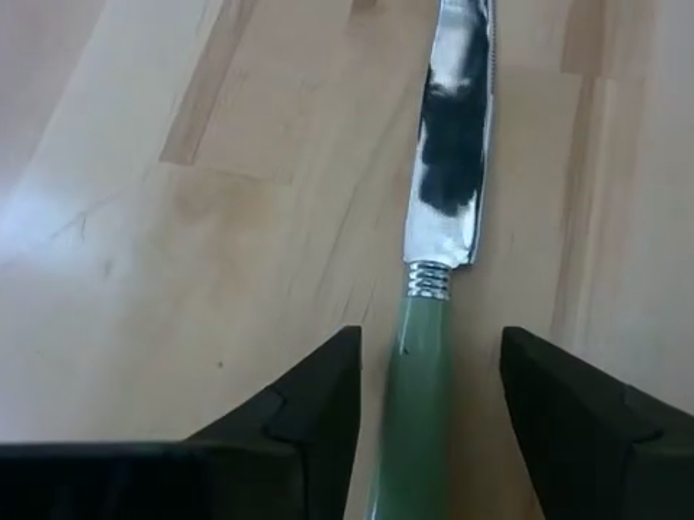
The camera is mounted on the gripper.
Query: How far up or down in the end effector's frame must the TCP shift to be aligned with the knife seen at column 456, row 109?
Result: Up: 5.2 cm.
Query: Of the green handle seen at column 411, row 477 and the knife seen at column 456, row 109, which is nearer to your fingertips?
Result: The green handle.
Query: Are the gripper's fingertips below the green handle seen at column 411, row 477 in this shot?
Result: No.
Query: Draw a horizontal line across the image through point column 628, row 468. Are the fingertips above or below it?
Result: Above.
